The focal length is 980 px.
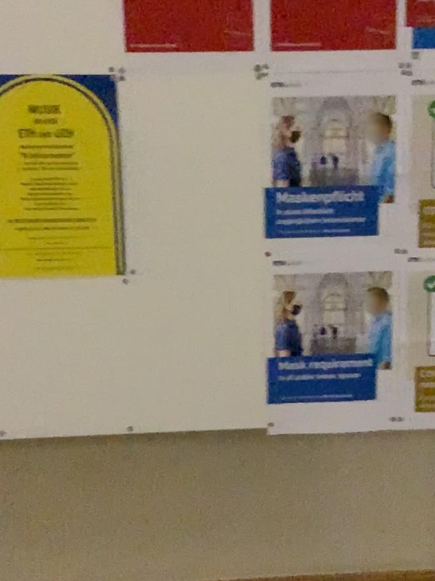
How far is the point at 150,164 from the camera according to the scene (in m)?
2.06

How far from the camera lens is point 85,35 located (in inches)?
78.7

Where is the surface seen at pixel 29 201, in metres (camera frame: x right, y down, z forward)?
(-0.39, -0.18, 2.06)

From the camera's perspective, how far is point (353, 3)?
199cm

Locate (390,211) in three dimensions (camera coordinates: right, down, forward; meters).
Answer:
(0.37, -0.17, 2.09)

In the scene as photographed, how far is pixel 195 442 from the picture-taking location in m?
2.49

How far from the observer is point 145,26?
1.99 metres

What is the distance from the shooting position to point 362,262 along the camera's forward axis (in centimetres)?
212

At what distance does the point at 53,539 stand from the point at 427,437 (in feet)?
3.25

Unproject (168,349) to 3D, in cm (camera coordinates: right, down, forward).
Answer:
(-11, 13, 215)

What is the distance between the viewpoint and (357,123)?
6.73 ft

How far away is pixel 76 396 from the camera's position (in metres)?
2.17

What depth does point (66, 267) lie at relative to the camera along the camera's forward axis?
6.88ft
